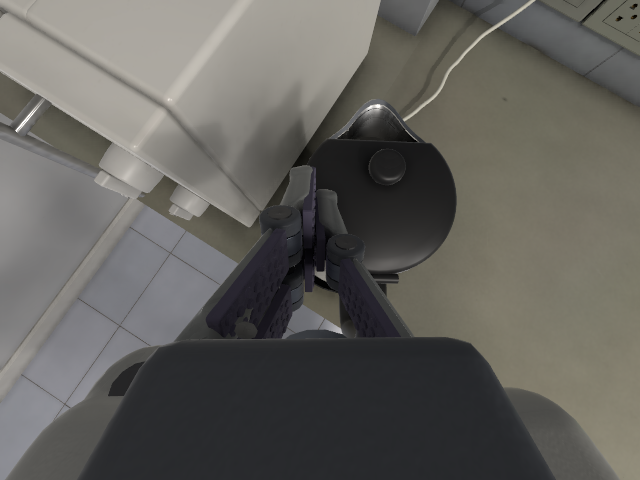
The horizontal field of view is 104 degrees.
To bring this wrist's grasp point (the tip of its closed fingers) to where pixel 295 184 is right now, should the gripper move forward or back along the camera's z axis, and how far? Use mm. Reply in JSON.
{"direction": "back", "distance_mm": 20}

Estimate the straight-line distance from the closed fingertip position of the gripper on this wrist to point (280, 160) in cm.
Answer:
23.0

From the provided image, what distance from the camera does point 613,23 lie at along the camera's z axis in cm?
36.8

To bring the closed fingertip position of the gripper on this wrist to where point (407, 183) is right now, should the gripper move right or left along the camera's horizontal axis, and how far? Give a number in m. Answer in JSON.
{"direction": "right", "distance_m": 0.066}

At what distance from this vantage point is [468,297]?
15.60 inches

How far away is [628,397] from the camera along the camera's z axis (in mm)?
385

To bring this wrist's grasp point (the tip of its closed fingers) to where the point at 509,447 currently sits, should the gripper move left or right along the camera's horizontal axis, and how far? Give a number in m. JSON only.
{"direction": "right", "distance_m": 0.016}

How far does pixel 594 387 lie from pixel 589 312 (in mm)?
112

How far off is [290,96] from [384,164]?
155 mm

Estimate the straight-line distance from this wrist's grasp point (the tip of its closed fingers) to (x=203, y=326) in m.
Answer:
0.085

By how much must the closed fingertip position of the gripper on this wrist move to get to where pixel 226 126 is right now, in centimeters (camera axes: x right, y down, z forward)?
(-6.8, -7.5, 6.0)

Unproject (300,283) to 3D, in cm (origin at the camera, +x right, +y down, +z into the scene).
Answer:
(-0.8, 1.8, 10.5)

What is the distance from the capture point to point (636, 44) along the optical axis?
37.4 centimetres

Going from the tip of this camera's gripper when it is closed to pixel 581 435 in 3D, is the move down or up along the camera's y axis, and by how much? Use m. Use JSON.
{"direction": "down", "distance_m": 0.039}

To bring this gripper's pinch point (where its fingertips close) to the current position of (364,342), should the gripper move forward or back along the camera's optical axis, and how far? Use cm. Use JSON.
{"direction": "back", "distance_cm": 10.9}

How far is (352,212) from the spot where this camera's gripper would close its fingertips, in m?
0.054

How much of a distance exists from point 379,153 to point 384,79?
0.358 meters

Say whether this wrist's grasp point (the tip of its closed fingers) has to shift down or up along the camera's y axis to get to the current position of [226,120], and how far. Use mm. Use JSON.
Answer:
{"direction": "up", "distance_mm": 78}

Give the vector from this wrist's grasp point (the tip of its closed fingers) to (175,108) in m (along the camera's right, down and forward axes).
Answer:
(-0.079, -0.063, 0.011)

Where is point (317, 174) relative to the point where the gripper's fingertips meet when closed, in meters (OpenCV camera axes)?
(0.001, -0.036, 0.052)
